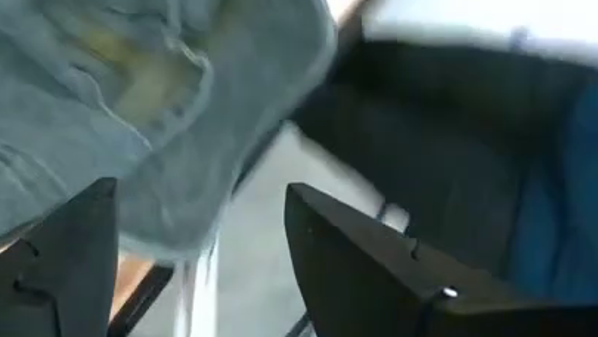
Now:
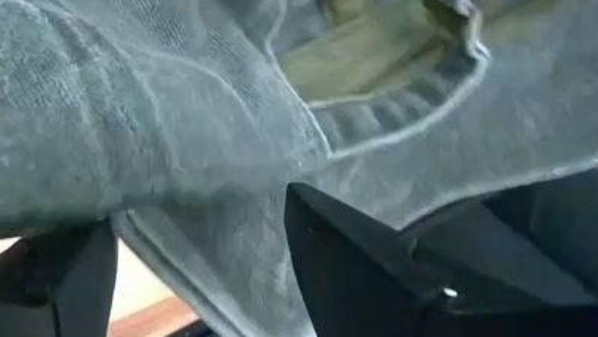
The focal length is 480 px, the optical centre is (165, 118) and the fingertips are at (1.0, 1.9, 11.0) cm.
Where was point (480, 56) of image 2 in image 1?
[202, 63]
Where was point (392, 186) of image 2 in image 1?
[221, 139]
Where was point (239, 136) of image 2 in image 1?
[95, 160]
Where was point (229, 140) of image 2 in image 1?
[92, 159]
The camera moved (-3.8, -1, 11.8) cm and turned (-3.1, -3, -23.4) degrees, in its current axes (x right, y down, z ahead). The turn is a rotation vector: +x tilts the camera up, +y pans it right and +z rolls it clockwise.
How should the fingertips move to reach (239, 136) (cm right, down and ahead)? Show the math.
In image 1: (95, 160)
Lens distortion: small
With the camera's turn undone = (95, 160) rotated by (3.1, 3, 23.4) degrees = (114, 109)
Parallax in x = 114 - 239 = -125 px
Pixels from centre = 114 - 165 = -51 px
Depth = (focal length * move right - pixels from centre * move ahead) / parallax = (480 * (-3.8) - (-51) * 11.8) / (-125) = (-1824 - (-601.8)) / (-125) = -1222.2 / (-125) = 9.8 cm
Right of the camera = (x - centre x) * depth / focal length = (239 - 165) * 9.8 / 480 = 1.5 cm
Down from the camera = (y - centre y) * depth / focal length = (136 - 118) * 9.8 / 480 = 0.4 cm
Offset = (right, down, depth) - fingertips = (1.5, 0.4, 9.8) - (1.0, 1.9, 11.0) = (0.5, -1.5, -1.2) cm
Would closing now pinch that exact spot? no
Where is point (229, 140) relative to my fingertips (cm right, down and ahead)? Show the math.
In image 1: (92, 159)
Lens distortion: small
With the camera's turn undone = (92, 159) rotated by (3.1, 3, 23.4) degrees = (112, 106)
Parallax in x = 112 - 229 = -117 px
Pixels from centre = 112 - 165 = -53 px
Depth = (focal length * move right - pixels from centre * move ahead) / parallax = (480 * (-3.8) - (-53) * 11.8) / (-117) = (-1824 - (-625.4)) / (-117) = -1198.6 / (-117) = 10.2 cm
Right of the camera = (x - centre x) * depth / focal length = (229 - 165) * 10.2 / 480 = 1.4 cm
Down from the camera = (y - centre y) * depth / focal length = (140 - 118) * 10.2 / 480 = 0.5 cm
Offset = (right, down, depth) - fingertips = (1.4, 0.5, 10.2) - (1.0, 1.9, 11.0) = (0.4, -1.4, -0.8) cm
Would closing now pinch that exact spot? maybe
